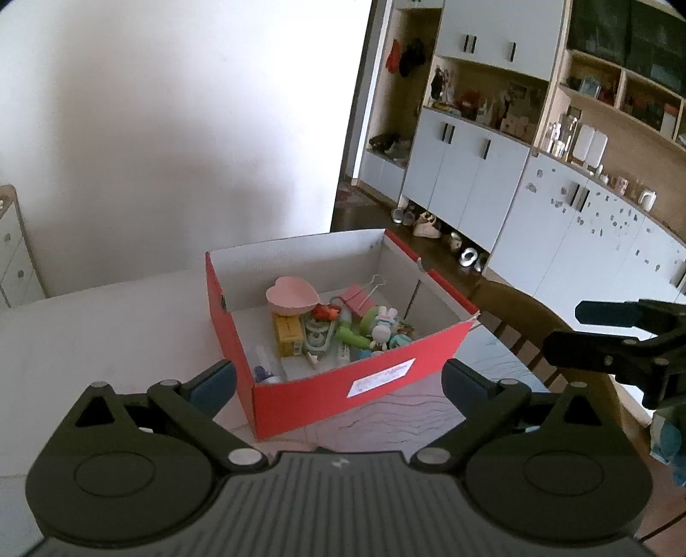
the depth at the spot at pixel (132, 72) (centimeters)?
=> That's 63.4 cm.
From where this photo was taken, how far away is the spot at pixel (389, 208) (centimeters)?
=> About 270.9 cm.
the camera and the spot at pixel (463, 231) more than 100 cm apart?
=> Yes.
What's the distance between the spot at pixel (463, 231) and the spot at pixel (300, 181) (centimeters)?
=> Around 137.5 cm, point to point.
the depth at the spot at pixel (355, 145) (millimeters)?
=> The depth is 2816 mm.
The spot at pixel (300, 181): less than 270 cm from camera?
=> Yes.
